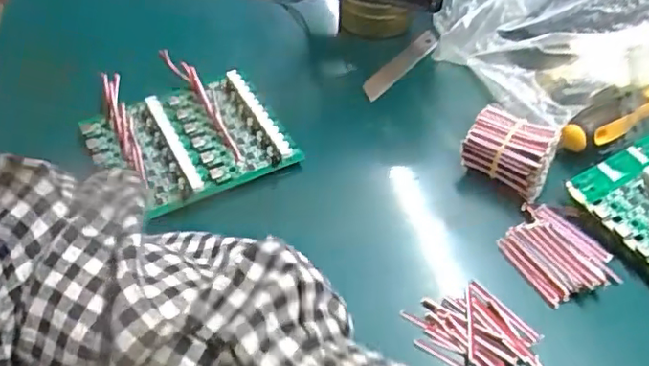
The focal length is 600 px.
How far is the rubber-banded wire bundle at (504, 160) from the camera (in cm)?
38.9
